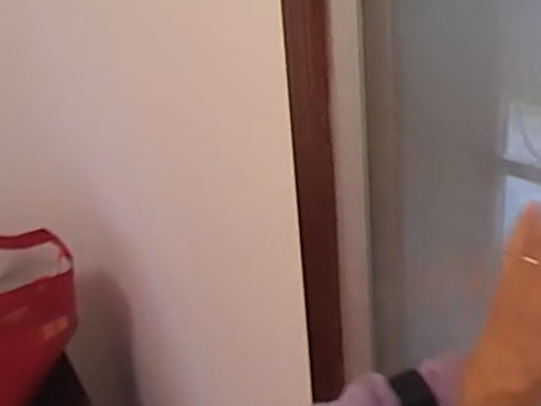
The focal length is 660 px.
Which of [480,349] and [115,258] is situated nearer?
[480,349]

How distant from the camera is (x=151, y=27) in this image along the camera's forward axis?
165.6 cm

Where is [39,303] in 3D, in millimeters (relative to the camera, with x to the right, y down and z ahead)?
(-447, 196, 1357)

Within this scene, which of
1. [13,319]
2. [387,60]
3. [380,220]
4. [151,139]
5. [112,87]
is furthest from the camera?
[151,139]

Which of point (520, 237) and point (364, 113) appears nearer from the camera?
point (520, 237)

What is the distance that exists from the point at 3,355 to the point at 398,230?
0.96m

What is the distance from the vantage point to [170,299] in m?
2.03

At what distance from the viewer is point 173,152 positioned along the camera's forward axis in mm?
1890

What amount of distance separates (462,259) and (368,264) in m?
0.14

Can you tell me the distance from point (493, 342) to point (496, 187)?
1.207 ft

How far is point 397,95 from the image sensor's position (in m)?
0.65

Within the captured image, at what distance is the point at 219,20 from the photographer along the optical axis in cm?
178.8

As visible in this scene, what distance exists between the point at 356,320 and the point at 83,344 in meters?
1.32

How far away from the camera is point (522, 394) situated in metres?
0.44

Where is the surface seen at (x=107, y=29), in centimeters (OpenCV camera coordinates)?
(-37.0, -40.1, 155.8)

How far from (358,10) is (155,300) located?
154.0 cm

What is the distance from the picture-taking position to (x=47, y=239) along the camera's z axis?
5.198ft

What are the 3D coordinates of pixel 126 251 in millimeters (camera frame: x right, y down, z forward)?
(-395, 134, 1902)

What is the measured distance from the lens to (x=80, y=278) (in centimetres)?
184.9

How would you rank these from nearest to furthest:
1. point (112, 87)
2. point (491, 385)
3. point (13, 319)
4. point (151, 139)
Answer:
1. point (491, 385)
2. point (13, 319)
3. point (112, 87)
4. point (151, 139)

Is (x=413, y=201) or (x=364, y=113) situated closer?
(x=364, y=113)

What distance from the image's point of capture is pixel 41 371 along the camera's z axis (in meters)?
1.51

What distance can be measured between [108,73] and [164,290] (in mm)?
692
